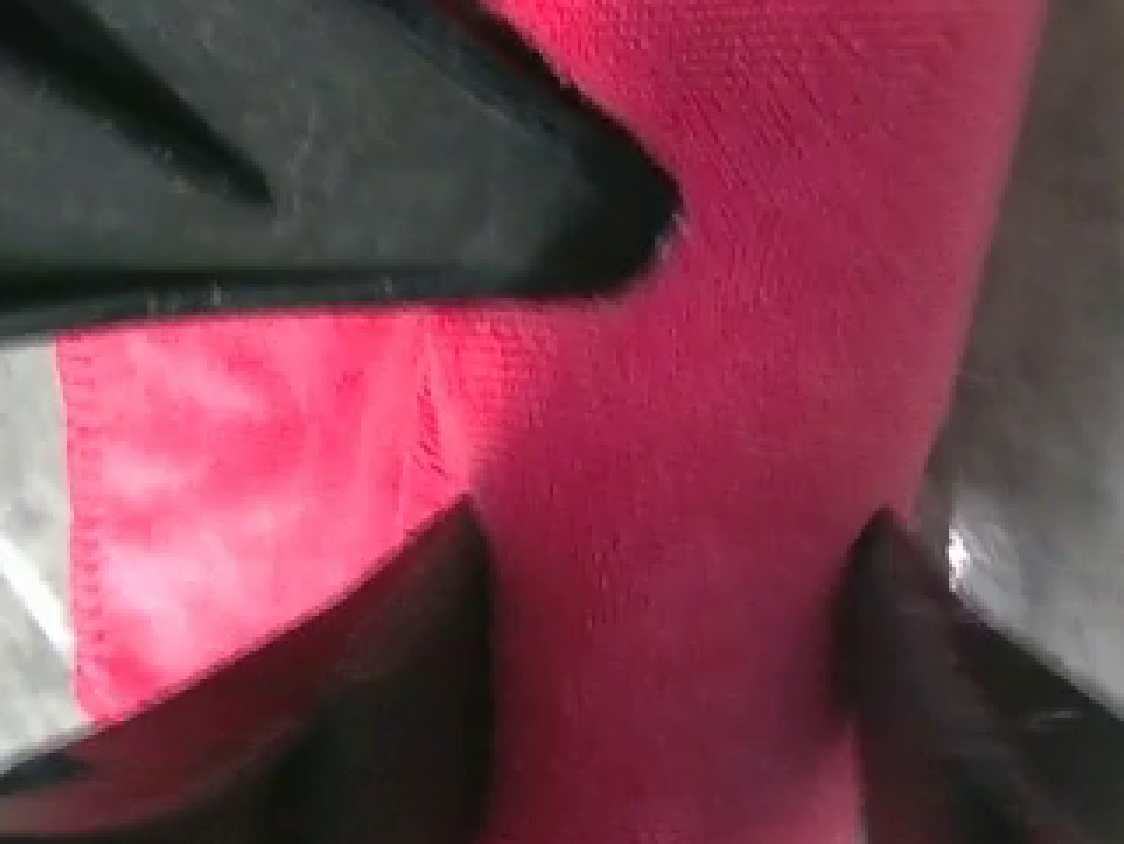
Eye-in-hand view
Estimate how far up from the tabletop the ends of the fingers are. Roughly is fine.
The drop is 24 mm.
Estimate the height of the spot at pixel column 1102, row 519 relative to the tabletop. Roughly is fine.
Its height is 0 mm.
